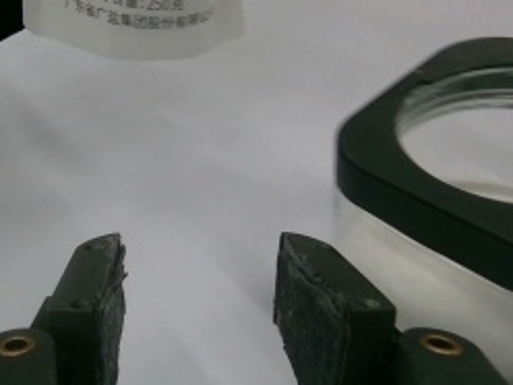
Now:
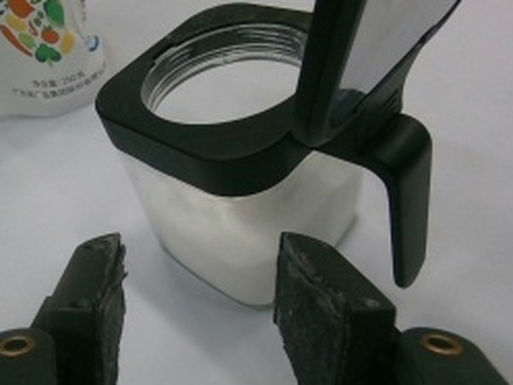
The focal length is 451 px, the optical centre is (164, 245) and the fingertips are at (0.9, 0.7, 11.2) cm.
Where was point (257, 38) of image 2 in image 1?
out of view
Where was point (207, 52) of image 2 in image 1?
[462, 94]
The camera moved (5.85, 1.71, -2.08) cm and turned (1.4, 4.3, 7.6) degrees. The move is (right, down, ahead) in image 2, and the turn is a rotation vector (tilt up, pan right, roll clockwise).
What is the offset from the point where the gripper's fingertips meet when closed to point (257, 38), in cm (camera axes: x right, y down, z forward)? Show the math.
Same point in image 1: out of view, so can't triangulate
Depth ≈ 15.8 cm
Right of the camera = (x - centre x) · depth / focal length = (257 - 164) · 15.8 / 451 = 3.3 cm
Down from the camera = (y - centre y) · depth / focal length = (38 - 245) · 15.8 / 451 = -7.3 cm
From the fingertips = (right, down, depth) - fingertips = (3.3, -7.3, 15.8) - (0.9, 0.7, 11.2) = (2.4, -8.0, 4.6) cm
Is that point where the fingertips would close? no
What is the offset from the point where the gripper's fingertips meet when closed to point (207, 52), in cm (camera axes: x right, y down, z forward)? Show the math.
Same point in image 1: (462, 94)
Lens distortion: small
With the camera's turn undone = (462, 94) rotated by (-1.4, -4.3, -7.6) degrees = (393, 78)
Disparity in x = 393 - 207 = 186 px
Pixels from centre = 393 - 164 = 229 px
Depth = (focal length · move right - pixels from centre · move ahead) / disparity = (451 · 5.85 - 229 · (-2.08)) / 186 = (2638.35 - (-476.32)) / 186 = 3114.67 / 186 = 16.7 cm
Right of the camera = (x - centre x) · depth / focal length = (207 - 164) · 16.7 / 451 = 1.6 cm
Down from the camera = (y - centre y) · depth / focal length = (52 - 245) · 16.7 / 451 = -7.1 cm
From the fingertips = (right, down, depth) - fingertips = (1.6, -7.1, 16.7) - (0.9, 0.7, 11.2) = (0.7, -7.8, 5.5) cm
Is that point where the fingertips would close? no
